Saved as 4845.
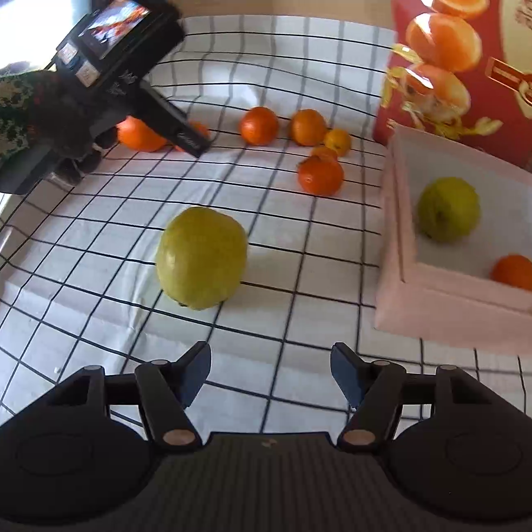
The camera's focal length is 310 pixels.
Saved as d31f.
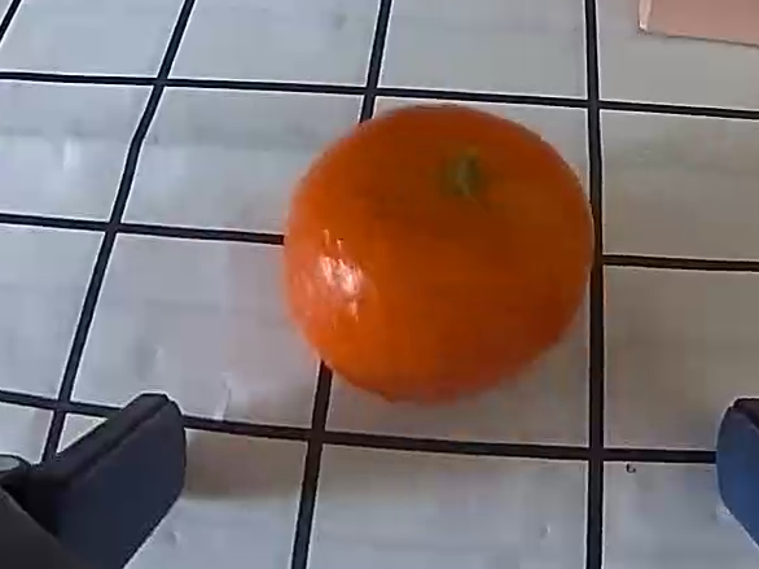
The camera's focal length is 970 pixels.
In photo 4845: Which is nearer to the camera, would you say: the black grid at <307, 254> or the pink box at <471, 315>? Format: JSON {"estimate": "pink box"}
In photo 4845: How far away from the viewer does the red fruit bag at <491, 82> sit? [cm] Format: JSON {"estimate_cm": 21.2}
